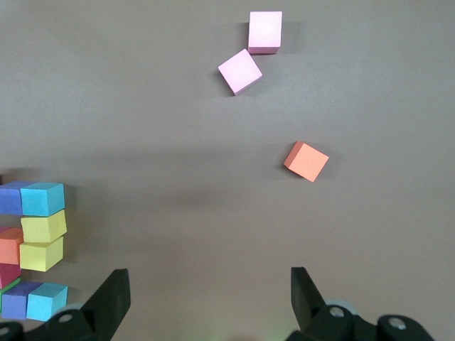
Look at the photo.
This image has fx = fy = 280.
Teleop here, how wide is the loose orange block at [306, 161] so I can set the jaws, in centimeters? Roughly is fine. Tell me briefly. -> Approximately 8 centimeters.
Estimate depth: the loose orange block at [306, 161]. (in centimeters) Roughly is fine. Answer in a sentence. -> That's 54 centimeters.
